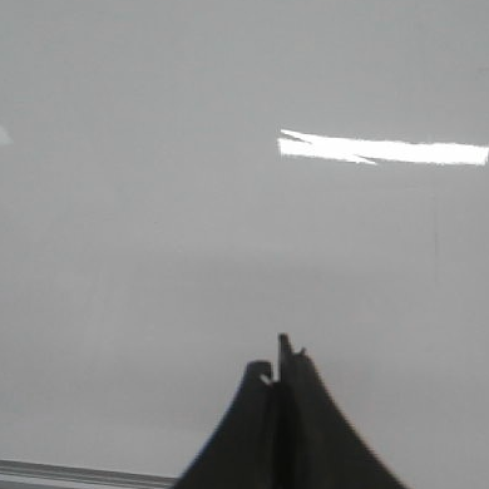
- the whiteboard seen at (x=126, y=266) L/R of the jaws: left
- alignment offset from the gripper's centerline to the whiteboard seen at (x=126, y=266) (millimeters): 89 left and 71 down
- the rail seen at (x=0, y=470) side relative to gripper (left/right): left
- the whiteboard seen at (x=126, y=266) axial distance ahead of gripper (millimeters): 232
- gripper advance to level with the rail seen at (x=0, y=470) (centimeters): 20.5
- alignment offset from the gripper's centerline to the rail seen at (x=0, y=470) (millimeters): 168 left and 194 down
